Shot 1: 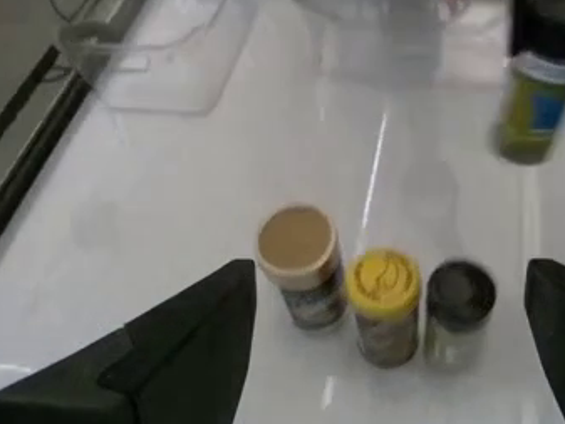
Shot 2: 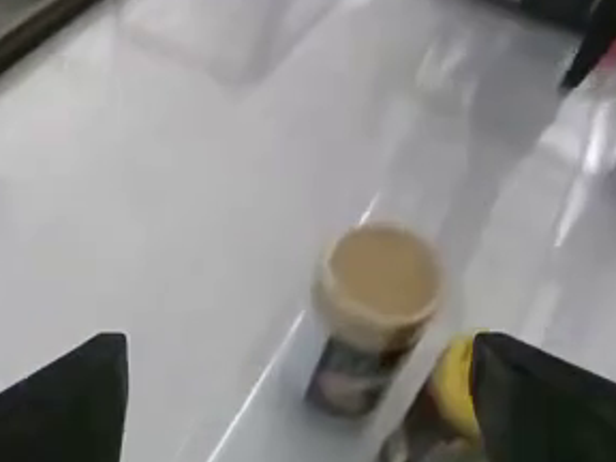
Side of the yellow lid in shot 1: right.
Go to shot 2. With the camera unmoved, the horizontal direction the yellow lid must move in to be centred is left.
